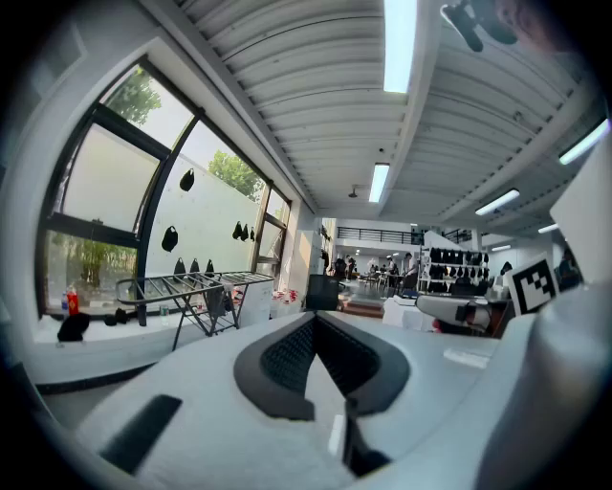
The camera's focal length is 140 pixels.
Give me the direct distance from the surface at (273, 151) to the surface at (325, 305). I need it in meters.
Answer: ~2.44 metres
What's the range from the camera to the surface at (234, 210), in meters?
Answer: ~1.93 metres
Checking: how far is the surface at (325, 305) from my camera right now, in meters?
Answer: ~2.03 metres
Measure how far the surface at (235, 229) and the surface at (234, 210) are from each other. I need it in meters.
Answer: ~0.28 metres
